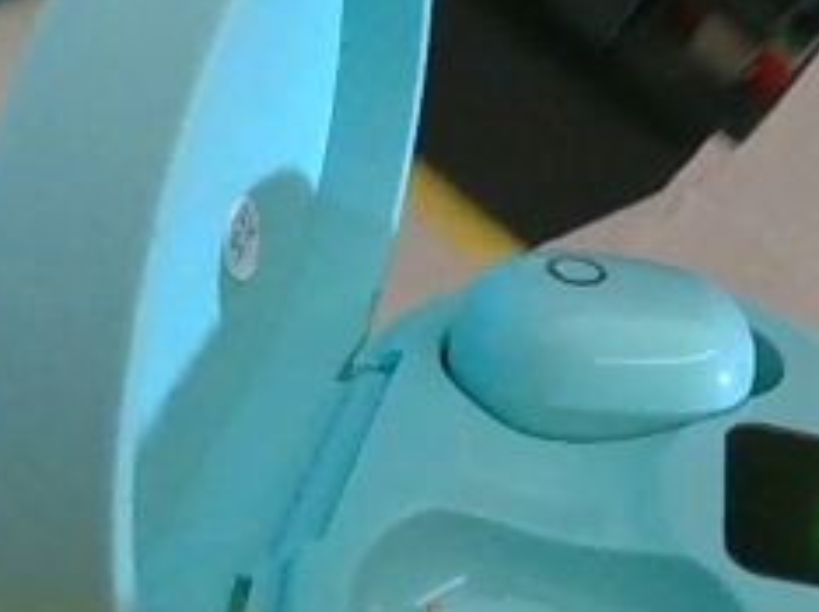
Operator: If someone pokes the right side of the earbud at pixel (572, 347) from the camera's perspective, does it slide farther or closer with respect to the lid?
A) closer
B) farther
Robot: A)
Operator: If the photo were rotated 180 degrees, would the lid be to the right or left of the earbud at pixel (572, 347)?
A) right
B) left
Robot: A)
Operator: Compared with the earbud at pixel (572, 347), does the lid need the focus ring turned more toward minimum focus?
A) no
B) yes
Robot: B)
